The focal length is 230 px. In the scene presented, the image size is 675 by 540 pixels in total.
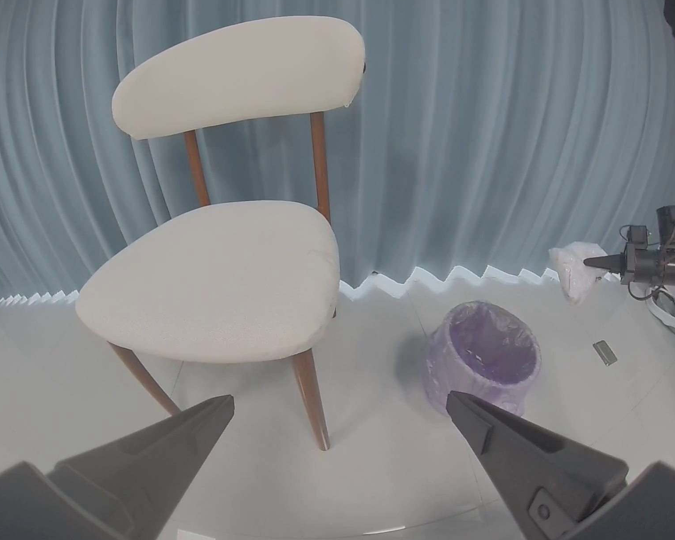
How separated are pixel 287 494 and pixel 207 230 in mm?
578

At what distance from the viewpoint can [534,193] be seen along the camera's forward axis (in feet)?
2.36

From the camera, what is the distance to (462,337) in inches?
19.97

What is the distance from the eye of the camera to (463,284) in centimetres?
93.5

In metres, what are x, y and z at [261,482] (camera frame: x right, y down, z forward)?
(-0.176, 0.482, 0.379)

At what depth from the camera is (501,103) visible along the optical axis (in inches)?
21.56

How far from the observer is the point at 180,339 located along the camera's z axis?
0.19 metres

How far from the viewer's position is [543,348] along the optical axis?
2.086 ft

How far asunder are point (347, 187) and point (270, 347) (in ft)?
1.90

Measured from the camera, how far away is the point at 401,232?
769 mm

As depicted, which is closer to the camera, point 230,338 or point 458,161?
point 230,338

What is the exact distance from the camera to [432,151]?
2.020 feet

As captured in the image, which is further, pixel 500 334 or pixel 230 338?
pixel 500 334

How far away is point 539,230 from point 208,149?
122.5 cm

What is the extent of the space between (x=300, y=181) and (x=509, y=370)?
0.74m

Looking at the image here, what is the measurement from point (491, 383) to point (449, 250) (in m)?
0.58

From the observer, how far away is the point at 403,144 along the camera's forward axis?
61.3cm

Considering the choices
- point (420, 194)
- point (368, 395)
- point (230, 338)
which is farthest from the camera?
point (420, 194)

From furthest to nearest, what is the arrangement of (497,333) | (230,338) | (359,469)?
(497,333) > (359,469) > (230,338)

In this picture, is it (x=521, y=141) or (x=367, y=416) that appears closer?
(x=367, y=416)

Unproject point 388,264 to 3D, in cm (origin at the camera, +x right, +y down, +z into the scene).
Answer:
(19.7, -2.3, 88.1)

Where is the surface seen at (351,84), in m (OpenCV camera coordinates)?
(0.022, -0.287, 0.300)

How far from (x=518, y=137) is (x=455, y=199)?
322mm
